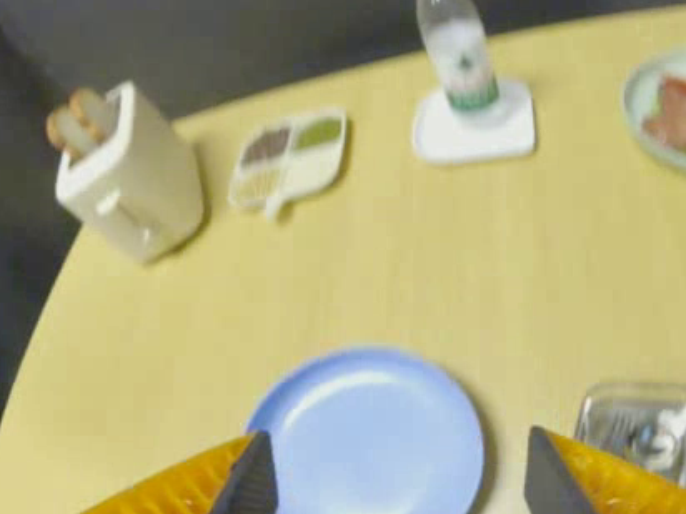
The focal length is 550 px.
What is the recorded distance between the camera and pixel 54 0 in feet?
2.305

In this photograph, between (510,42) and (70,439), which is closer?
(70,439)

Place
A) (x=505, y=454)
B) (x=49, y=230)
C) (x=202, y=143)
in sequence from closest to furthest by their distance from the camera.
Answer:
1. (x=505, y=454)
2. (x=202, y=143)
3. (x=49, y=230)

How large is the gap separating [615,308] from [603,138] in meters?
0.205

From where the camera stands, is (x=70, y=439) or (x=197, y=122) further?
(x=197, y=122)

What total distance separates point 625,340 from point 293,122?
1.572 feet

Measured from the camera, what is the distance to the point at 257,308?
50.4 centimetres

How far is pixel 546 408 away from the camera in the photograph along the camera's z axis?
1.123 feet

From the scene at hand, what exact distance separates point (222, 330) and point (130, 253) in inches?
5.96

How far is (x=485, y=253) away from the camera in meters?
0.443

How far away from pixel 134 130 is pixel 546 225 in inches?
16.77

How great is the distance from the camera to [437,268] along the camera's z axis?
0.454 m

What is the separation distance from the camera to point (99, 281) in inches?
24.14

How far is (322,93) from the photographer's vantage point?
704mm

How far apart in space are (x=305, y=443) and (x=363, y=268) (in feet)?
0.602

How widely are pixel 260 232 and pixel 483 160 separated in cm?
24.2

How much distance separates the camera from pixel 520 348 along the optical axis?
378 mm

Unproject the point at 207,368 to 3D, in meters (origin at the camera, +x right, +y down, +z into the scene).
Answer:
(-0.126, 0.117, 0.481)

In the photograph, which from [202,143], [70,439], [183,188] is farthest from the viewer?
[202,143]

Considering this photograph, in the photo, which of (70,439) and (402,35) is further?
(402,35)

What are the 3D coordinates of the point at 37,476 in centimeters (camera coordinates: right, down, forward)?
(-33.0, 26.6, 46.7)

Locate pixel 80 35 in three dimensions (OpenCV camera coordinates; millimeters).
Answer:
(-450, -409, 765)

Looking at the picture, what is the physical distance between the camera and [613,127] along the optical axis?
0.467 metres
